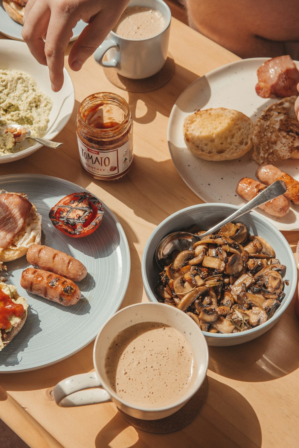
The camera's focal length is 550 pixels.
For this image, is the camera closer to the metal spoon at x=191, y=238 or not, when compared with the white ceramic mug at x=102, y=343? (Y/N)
N
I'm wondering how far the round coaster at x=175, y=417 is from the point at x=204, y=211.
~19.4 centimetres
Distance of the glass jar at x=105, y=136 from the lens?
Close to 54.4 centimetres.
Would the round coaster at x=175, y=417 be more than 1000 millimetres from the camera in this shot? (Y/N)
N
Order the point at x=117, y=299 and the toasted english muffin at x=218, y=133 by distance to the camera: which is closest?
Going with the point at x=117, y=299.
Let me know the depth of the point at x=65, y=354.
About 48.8 centimetres from the camera.
